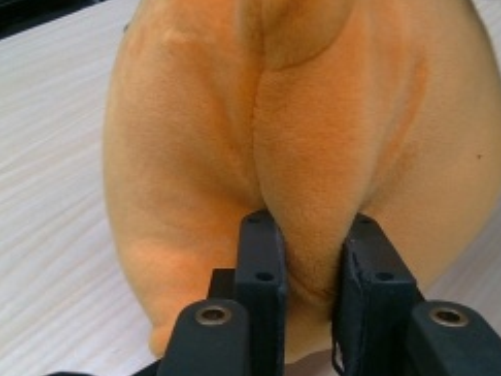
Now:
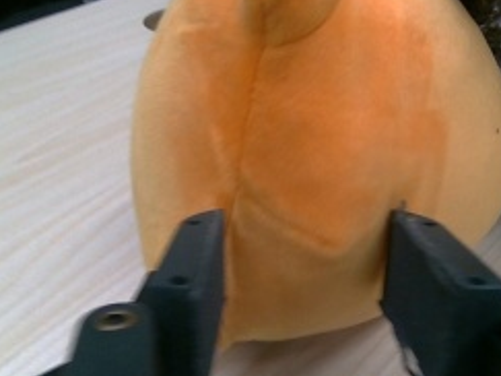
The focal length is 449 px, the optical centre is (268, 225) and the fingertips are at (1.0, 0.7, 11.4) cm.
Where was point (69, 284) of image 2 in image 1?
[38, 297]
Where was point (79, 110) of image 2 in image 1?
[58, 121]
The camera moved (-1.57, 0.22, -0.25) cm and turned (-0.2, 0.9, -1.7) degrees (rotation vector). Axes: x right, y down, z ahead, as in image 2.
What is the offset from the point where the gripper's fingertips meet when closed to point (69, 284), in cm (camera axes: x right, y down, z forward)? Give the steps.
Same point in image 1: (38, 297)
Lens distortion: small
Without the rotation = (38, 297) rotated by (0.2, -0.9, 1.7) degrees = (27, 289)
Shift in x = 27 - 69 = -42 px
Pixels from centre = 27 - 268 = -241 px
Depth = (focal length × move right - pixels from centre × move ahead) / shift = (449 × (-1.57) - (-241) × (-0.25)) / (-42) = (-704.93 - 60.25) / (-42) = -765.18 / (-42) = 18.2 cm
Right of the camera = (x - centre x) × depth / focal length = (69 - 268) × 18.2 / 449 = -8.1 cm
Down from the camera = (y - centre y) × depth / focal length = (284 - 225) × 18.2 / 449 = 2.4 cm
From the fingertips = (right, down, depth) - fingertips = (-8.1, 2.4, 18.2) - (1.0, 0.7, 11.4) = (-9.1, 1.7, 6.8) cm
Between the fingers? no
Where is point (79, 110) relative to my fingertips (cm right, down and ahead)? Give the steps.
Same point in image 1: (58, 121)
Lens distortion: small
Without the rotation = (58, 121) rotated by (0.2, -0.9, 1.7) degrees = (52, 112)
Shift in x = 52 - 79 = -27 px
Pixels from centre = 52 - 268 = -216 px
Depth = (focal length × move right - pixels from centre × move ahead) / shift = (449 × (-1.57) - (-216) × (-0.25)) / (-27) = (-704.93 - 54) / (-27) = -758.93 / (-27) = 28.1 cm
Right of the camera = (x - centre x) × depth / focal length = (79 - 268) × 28.1 / 449 = -11.8 cm
Down from the camera = (y - centre y) × depth / focal length = (110 - 225) × 28.1 / 449 = -7.2 cm
From the fingertips = (right, down, depth) - fingertips = (-11.8, -7.2, 28.1) - (1.0, 0.7, 11.4) = (-12.8, -7.9, 16.7) cm
Between the fingers? no
